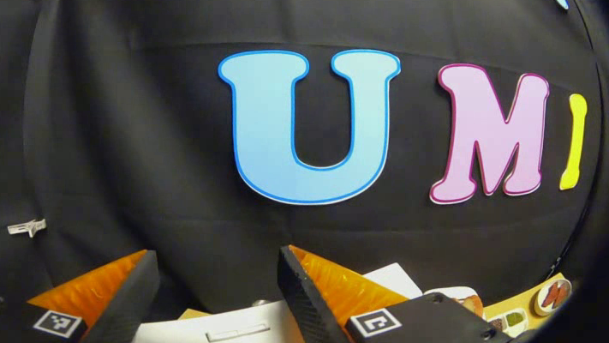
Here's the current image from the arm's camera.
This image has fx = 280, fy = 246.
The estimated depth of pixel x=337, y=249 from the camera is 52.7 cm.
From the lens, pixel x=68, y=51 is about 40.0 cm away.
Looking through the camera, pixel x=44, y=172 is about 43.4 cm away.
